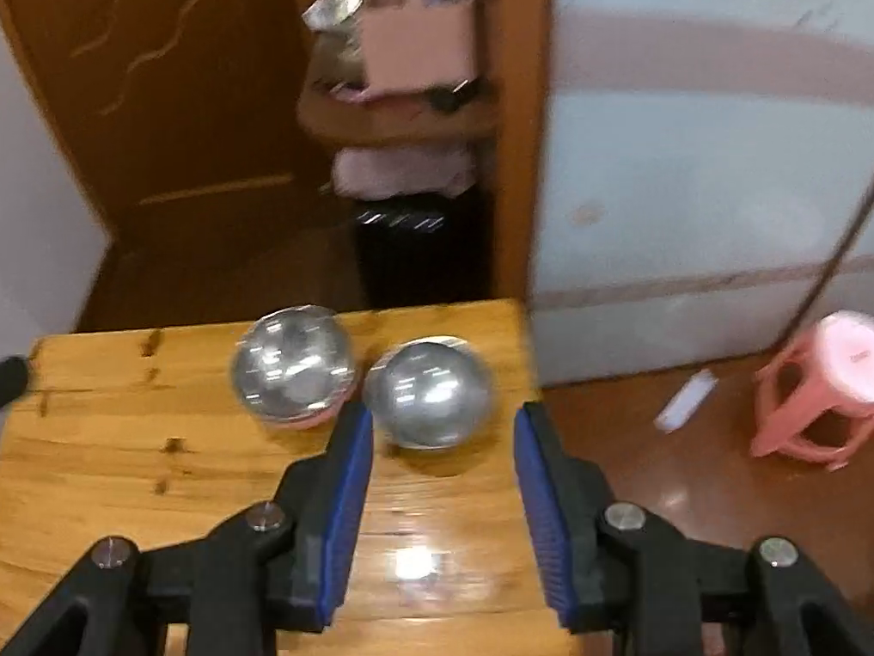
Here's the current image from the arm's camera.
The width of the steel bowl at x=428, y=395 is 10.7 centimetres.
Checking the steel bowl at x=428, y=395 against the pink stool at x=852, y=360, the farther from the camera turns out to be the pink stool.
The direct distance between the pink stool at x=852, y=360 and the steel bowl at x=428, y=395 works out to 99.7 centimetres.
